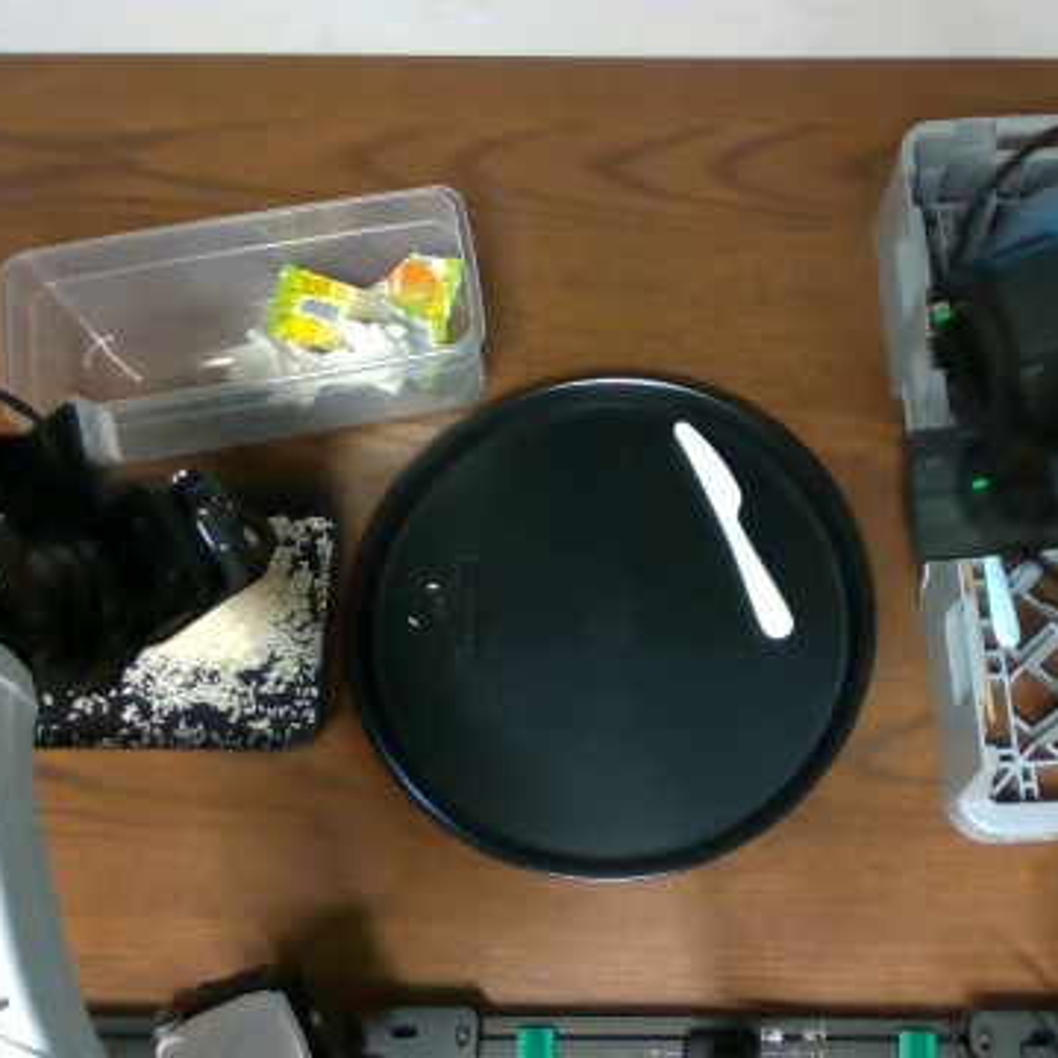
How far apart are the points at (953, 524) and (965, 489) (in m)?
0.026
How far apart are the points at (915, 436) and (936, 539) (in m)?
0.052
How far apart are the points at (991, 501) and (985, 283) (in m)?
0.111
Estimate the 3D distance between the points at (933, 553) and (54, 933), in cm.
42.2
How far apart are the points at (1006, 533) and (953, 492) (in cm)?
4.3
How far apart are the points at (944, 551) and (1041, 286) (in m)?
0.160
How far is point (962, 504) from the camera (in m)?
0.658
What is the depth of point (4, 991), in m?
0.411
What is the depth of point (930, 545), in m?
0.667
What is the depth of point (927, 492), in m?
0.669
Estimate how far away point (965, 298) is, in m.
0.575
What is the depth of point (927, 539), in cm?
66.7
